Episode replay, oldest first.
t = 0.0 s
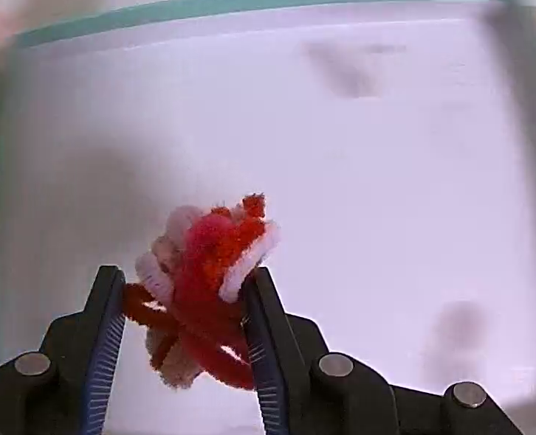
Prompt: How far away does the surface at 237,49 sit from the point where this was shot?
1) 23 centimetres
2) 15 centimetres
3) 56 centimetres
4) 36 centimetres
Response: 1) 23 centimetres

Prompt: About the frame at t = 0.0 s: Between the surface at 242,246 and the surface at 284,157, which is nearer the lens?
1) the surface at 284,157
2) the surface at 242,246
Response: 2) the surface at 242,246

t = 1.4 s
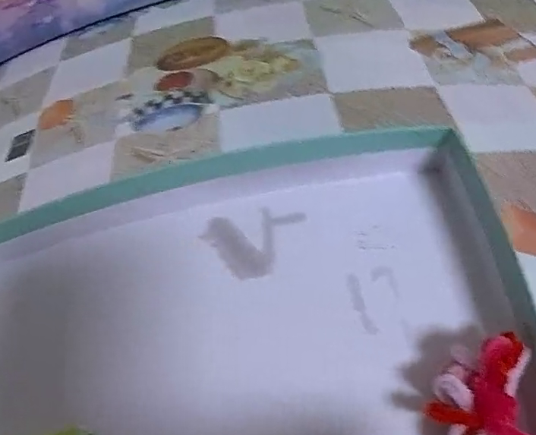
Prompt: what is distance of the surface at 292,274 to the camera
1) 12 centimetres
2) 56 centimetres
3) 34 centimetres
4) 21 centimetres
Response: 4) 21 centimetres

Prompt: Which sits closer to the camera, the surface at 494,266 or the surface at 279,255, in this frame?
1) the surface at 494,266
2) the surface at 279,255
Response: 1) the surface at 494,266

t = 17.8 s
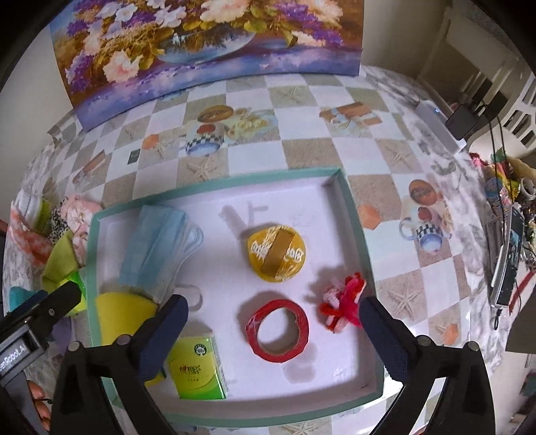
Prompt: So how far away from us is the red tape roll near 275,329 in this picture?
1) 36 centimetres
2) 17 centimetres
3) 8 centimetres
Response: 2) 17 centimetres

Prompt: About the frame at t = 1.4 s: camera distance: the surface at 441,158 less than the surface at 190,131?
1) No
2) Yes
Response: 2) Yes

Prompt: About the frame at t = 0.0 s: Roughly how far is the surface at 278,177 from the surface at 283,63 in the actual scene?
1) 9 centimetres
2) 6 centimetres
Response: 2) 6 centimetres

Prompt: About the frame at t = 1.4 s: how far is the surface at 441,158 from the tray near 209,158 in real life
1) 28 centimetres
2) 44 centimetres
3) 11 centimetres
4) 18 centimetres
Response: 3) 11 centimetres

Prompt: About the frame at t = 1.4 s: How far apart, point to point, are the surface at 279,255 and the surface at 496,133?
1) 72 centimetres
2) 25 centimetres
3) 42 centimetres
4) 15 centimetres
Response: 4) 15 centimetres

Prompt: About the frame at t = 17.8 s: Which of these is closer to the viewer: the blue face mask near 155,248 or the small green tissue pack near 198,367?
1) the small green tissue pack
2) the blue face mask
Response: 1) the small green tissue pack

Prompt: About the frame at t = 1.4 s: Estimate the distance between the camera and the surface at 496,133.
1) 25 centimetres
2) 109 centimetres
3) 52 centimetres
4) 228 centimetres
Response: 1) 25 centimetres

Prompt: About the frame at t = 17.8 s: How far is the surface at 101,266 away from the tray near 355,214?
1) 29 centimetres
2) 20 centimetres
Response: 1) 29 centimetres

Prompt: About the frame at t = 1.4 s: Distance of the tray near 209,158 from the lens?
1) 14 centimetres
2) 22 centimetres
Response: 2) 22 centimetres

